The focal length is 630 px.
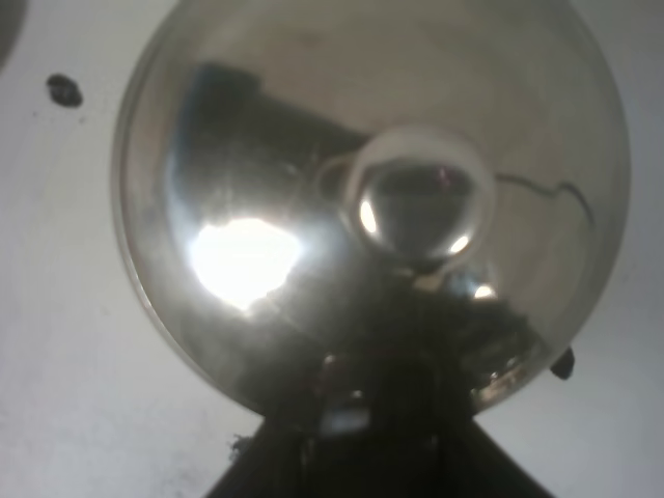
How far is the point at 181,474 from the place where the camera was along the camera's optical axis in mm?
188

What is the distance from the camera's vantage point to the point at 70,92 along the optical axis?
0.18 metres

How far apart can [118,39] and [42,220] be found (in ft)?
0.19

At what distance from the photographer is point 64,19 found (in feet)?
0.61

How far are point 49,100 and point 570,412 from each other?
18.4 cm

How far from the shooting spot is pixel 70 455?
0.607ft

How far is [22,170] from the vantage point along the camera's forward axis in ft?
0.60

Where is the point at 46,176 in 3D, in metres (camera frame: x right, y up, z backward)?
(-0.083, 0.021, -0.184)

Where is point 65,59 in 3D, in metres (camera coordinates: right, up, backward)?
(-0.078, 0.055, -0.185)

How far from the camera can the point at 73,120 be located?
0.18m

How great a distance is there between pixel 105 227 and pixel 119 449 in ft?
0.21

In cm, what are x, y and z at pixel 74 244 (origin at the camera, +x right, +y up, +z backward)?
(-7.5, 0.2, -18.5)

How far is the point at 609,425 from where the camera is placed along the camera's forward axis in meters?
0.20

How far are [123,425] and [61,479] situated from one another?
23 millimetres

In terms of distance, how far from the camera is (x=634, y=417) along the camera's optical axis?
203mm

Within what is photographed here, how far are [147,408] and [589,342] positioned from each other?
13.7 cm

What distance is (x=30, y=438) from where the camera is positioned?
0.18 m

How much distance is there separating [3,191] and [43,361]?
50mm
